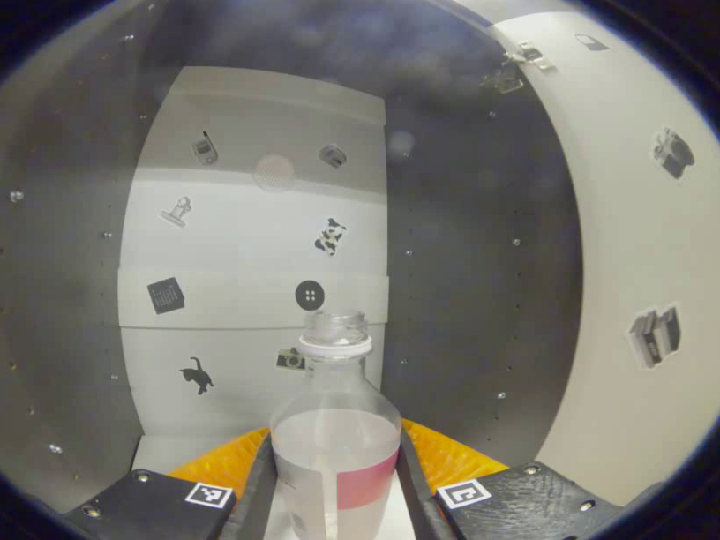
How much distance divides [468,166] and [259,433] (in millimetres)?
350

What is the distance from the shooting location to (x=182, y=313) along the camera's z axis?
291 millimetres

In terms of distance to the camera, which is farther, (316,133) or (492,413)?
(316,133)

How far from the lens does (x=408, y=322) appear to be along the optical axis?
0.388 m

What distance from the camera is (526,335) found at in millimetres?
226

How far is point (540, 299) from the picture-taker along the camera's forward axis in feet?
0.713

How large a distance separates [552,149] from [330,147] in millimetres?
326

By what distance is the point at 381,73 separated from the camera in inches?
14.55

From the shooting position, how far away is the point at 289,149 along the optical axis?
378 millimetres

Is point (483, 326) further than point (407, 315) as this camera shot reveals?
No

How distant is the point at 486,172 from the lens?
0.906 ft

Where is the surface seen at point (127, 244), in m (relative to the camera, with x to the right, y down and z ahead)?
(-0.283, -0.041, 0.258)

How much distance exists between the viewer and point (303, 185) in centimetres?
38.5

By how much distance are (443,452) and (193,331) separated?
31.7cm

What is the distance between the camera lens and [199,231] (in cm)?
31.0

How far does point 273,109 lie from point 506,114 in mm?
340

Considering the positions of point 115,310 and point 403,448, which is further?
point 115,310

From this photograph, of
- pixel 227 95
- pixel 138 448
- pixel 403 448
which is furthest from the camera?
pixel 227 95

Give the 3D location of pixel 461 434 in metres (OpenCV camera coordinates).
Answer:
(0.128, 0.221, 0.270)

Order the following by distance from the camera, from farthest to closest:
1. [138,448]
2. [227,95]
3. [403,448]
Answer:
[227,95] → [138,448] → [403,448]

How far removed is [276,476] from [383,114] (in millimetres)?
589

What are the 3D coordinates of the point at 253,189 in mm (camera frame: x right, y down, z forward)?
(-141, -126, 348)

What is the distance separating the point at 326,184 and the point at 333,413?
1.218 ft
